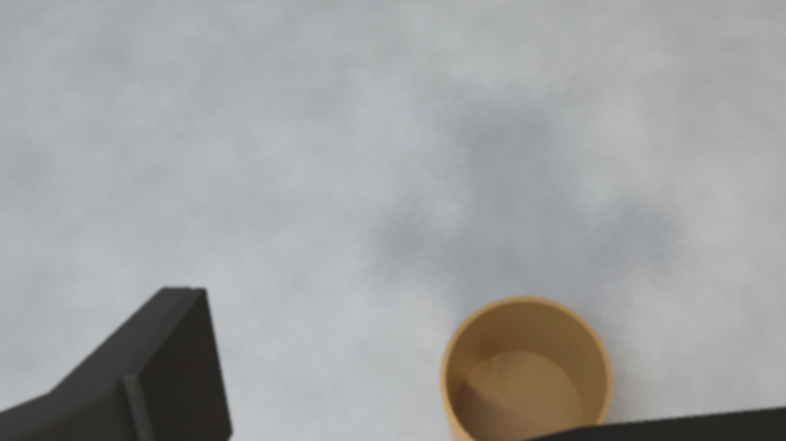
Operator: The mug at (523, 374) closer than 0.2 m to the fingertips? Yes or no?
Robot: No.
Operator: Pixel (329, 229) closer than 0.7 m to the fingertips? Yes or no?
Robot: Yes.
